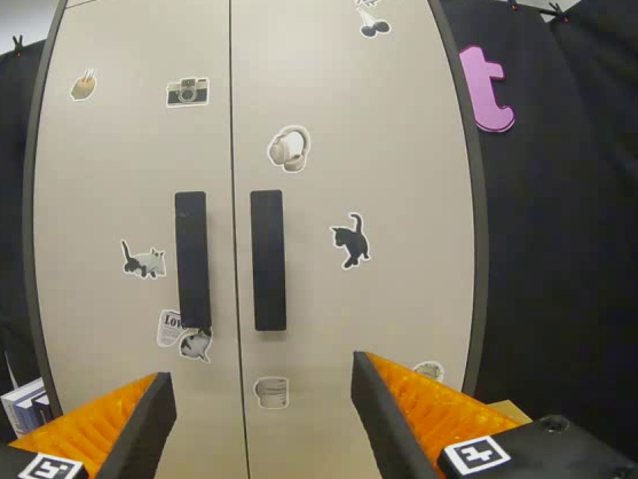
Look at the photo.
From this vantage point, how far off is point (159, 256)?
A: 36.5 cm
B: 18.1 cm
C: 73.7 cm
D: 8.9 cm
A
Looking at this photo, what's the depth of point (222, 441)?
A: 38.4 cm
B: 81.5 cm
A
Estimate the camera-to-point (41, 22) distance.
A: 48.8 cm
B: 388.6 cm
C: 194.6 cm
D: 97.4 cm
D
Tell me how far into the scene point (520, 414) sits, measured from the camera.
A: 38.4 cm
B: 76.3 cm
B
